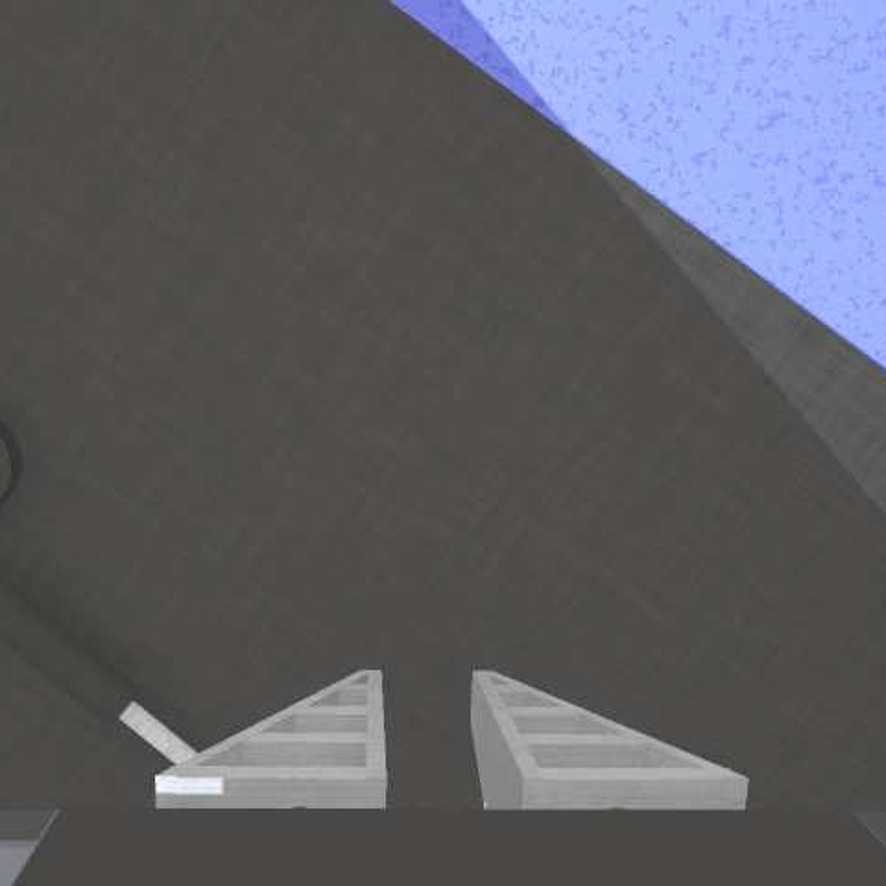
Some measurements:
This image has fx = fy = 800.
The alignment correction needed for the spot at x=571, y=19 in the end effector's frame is 2.7 cm right and 11.7 cm up.
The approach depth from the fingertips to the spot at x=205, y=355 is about 2.6 cm.
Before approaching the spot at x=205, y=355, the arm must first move 4.0 cm left and 5.6 cm up.
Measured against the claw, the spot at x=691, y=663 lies right.
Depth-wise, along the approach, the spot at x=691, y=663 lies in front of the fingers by 2.5 cm.
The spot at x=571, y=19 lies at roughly 14.6 cm from the camera.
